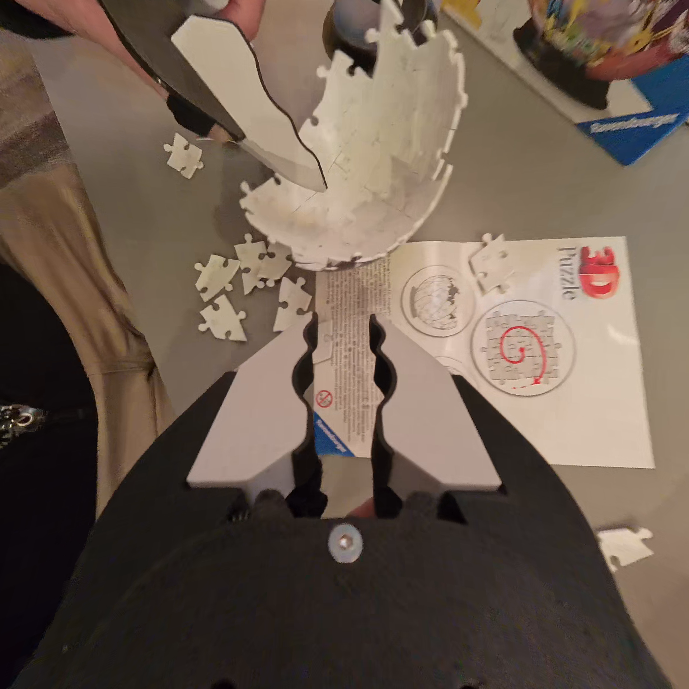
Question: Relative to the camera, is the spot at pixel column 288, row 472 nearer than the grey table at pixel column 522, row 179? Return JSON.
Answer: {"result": true}

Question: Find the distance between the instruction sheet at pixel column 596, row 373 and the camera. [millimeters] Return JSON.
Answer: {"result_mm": 191}

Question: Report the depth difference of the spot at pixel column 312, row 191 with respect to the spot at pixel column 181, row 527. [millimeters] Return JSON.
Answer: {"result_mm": 145}

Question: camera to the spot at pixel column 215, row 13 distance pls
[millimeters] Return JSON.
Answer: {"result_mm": 155}

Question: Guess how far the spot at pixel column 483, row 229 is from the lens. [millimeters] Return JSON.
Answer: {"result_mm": 212}

